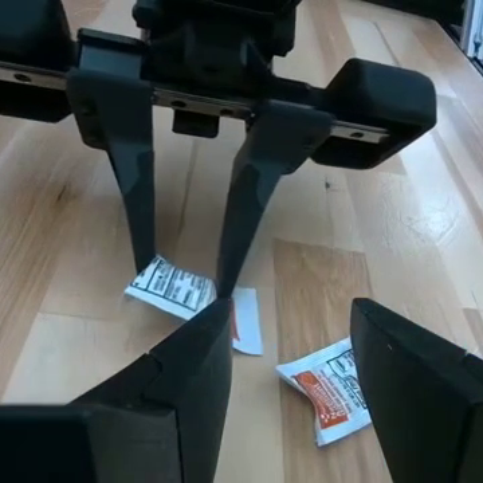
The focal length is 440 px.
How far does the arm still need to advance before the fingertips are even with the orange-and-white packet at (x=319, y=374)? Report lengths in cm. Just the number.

3.7

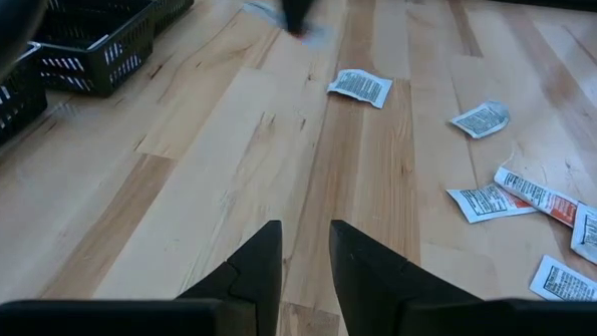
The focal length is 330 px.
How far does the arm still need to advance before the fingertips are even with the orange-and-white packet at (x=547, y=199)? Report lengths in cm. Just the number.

11.7

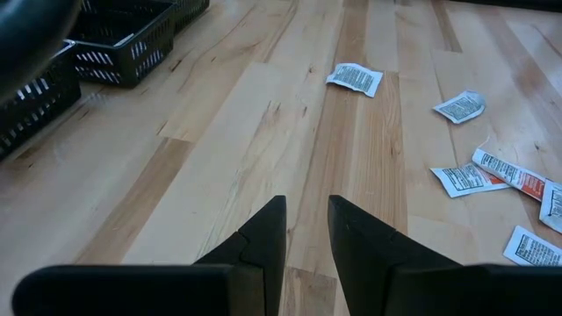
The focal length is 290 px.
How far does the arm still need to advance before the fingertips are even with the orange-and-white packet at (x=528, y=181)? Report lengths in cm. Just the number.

11.2

